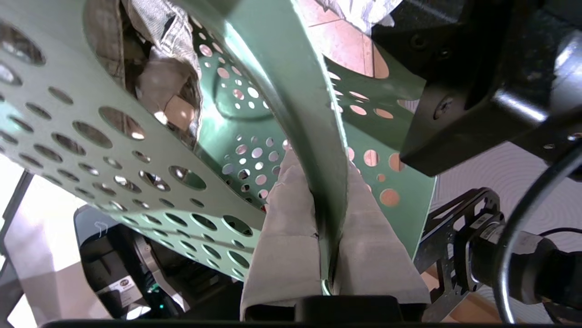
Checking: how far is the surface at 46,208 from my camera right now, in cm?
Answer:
42.2
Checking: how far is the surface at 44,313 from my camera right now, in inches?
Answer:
17.9
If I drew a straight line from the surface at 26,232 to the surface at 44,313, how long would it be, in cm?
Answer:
14.3
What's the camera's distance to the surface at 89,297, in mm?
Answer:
497
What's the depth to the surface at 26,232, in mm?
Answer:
414
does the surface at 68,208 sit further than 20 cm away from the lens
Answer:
Yes.
